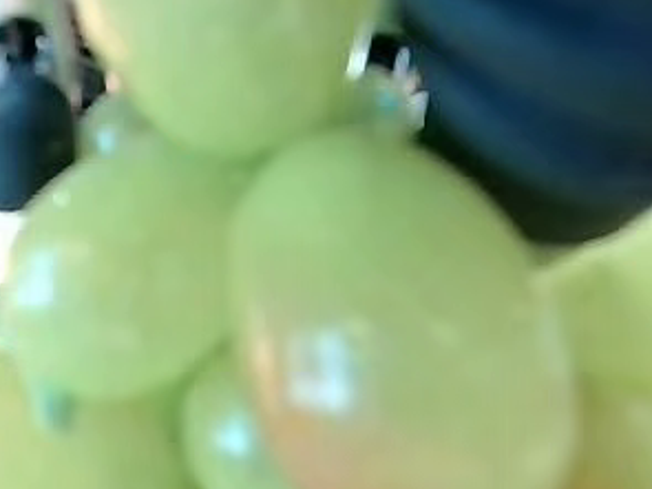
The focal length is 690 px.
In terms of distance to the camera, which is greater: the surface at column 34, row 102 or the surface at column 416, row 313? The surface at column 34, row 102 is further.
the depth at the surface at column 345, row 191? Answer in cm. I'd say 5.3 cm.
Tell me the distance from the viewpoint to the surface at column 290, row 326. Answer in cm. 5.1 cm or so.
Estimate the distance between the camera and the surface at column 253, row 293. Answer in cm. Around 5.3 cm.
Taking depth into account, what's the distance between the surface at column 34, row 102 and the surface at column 633, row 25? Answer in cm. Just about 5.7 cm.
what is distance between the surface at column 379, row 186 and the surface at column 253, row 293
Answer in cm. It comes to 1.3 cm.
The surface at column 633, row 25 is how far from the camera? Answer in cm. Looks like 4.9 cm.
How far from the camera would you say the surface at column 379, row 186 is? Answer in cm. About 5.3 cm.
